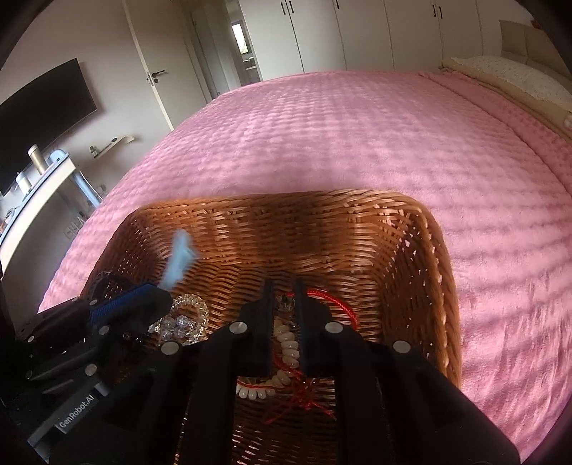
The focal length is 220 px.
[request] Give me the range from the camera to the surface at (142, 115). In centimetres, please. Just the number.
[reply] 146.6
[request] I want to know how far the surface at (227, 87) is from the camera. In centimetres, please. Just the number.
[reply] 303.8
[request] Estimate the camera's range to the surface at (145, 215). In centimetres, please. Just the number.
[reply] 20.4
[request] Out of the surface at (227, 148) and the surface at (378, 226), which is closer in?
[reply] surface at (378, 226)
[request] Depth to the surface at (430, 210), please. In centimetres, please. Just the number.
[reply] 19.4
